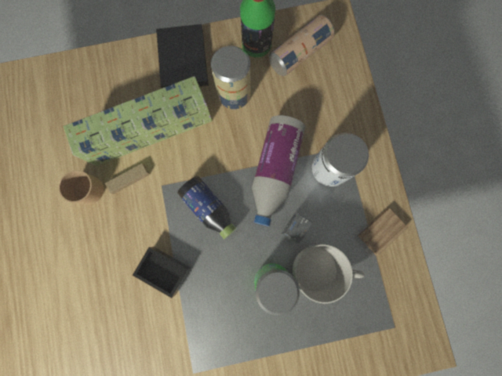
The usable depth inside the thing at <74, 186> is 46 mm.
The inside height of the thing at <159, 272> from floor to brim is 25 mm.
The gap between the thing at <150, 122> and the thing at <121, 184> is 34 mm.
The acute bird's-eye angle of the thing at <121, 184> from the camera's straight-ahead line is 60 degrees.
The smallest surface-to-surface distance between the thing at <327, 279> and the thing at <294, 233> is 15 mm.
